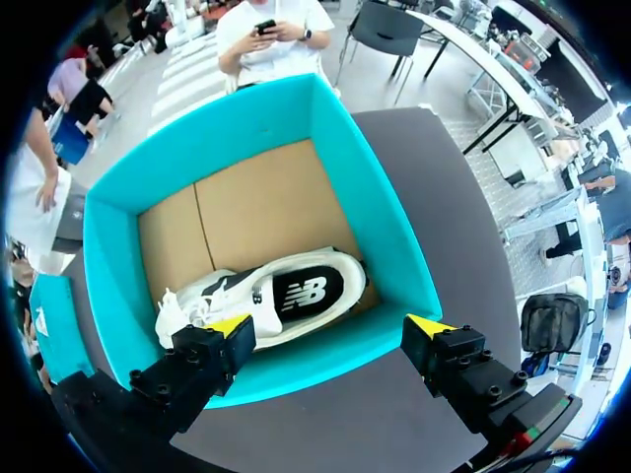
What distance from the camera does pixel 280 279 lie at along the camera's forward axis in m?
0.235

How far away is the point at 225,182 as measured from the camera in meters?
0.290

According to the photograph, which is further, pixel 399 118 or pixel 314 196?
pixel 399 118

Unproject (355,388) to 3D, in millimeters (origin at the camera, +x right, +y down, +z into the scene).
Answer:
(40, 226, 261)

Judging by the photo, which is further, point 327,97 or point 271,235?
point 271,235

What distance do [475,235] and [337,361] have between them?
0.350 m

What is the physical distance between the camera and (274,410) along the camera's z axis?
9.48 inches

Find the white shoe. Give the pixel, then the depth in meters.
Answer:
(286, 296), 0.234 meters

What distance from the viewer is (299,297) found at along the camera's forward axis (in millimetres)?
235

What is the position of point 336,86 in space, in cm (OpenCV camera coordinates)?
(5.8, -125.4, 132.2)

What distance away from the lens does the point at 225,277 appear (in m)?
0.219

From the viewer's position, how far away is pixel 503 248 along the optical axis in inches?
13.33

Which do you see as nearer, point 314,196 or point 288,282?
point 288,282

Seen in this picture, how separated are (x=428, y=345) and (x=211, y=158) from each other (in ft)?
1.083

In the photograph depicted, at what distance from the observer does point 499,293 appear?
12.49 inches

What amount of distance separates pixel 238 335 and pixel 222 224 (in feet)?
0.777

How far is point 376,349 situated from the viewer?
0.146m

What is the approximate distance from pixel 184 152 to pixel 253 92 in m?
0.124
